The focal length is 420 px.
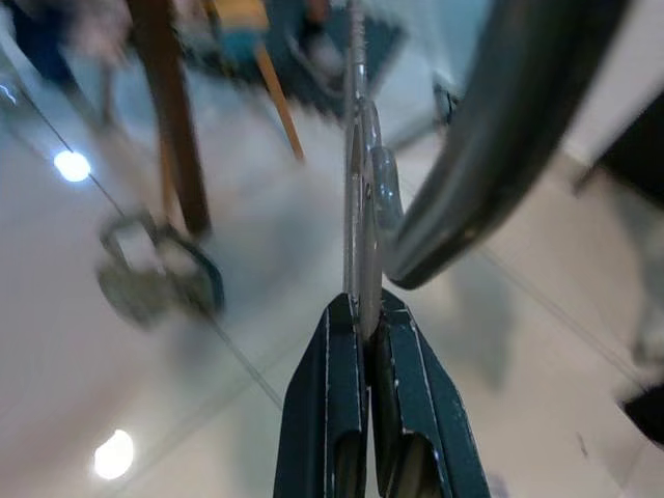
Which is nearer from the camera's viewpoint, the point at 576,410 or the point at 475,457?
the point at 475,457

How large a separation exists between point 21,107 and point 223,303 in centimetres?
66.8

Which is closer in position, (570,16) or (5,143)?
(570,16)

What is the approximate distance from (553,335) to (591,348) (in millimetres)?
88

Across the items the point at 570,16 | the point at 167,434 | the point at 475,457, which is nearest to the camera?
the point at 570,16

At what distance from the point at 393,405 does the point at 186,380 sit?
77.2 cm

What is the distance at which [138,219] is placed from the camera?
88.8 cm

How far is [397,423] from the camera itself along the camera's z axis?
6.7 centimetres

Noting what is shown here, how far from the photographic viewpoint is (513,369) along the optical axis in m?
0.83

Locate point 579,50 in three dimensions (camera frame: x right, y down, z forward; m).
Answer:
(0.023, -0.019, 0.040)

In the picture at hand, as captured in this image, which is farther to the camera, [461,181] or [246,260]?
[246,260]

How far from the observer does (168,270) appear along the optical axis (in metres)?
0.84

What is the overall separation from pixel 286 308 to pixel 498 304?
17.61 inches

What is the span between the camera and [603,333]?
912mm

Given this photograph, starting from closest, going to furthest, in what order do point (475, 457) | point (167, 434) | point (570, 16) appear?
point (570, 16) → point (475, 457) → point (167, 434)

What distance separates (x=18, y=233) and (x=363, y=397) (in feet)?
3.24

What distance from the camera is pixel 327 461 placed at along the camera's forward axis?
0.06 metres

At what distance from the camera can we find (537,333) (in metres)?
0.88

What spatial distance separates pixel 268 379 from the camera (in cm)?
77.4

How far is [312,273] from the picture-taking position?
0.87 metres

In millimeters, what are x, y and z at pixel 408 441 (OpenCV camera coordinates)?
(11, 30, 66)

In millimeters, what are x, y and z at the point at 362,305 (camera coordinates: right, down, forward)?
(5, 12, 87)

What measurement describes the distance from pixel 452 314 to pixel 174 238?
0.59 meters
